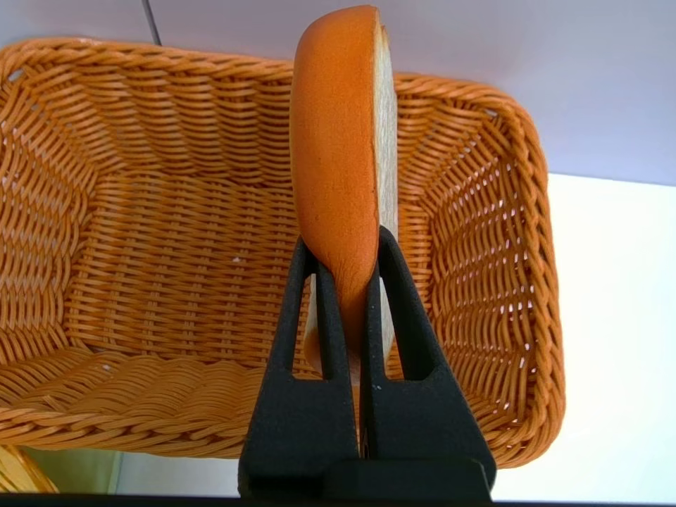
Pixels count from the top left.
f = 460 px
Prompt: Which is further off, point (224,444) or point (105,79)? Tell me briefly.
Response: I think point (105,79).

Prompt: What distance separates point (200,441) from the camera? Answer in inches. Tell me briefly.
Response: 7.0 in.

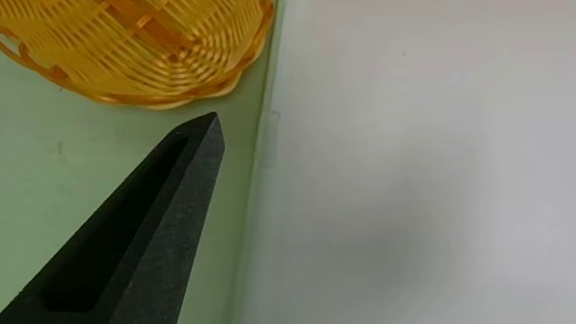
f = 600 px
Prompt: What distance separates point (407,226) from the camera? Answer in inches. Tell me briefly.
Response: 11.2 in.

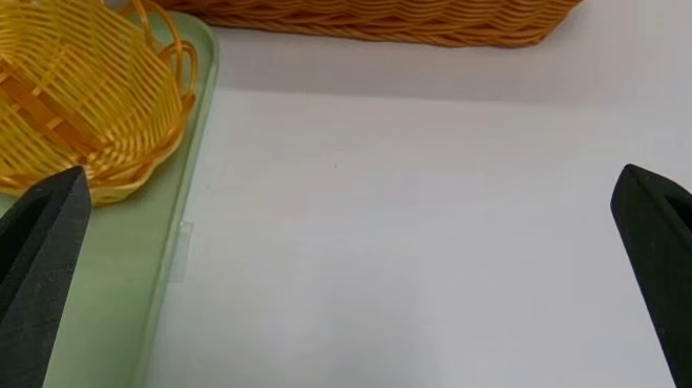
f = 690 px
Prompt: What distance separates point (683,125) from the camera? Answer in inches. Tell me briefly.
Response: 14.0 in.

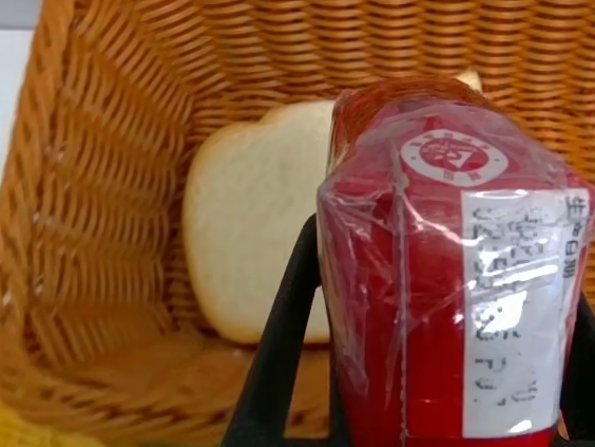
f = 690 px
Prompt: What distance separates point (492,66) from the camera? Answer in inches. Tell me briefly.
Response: 12.0 in.

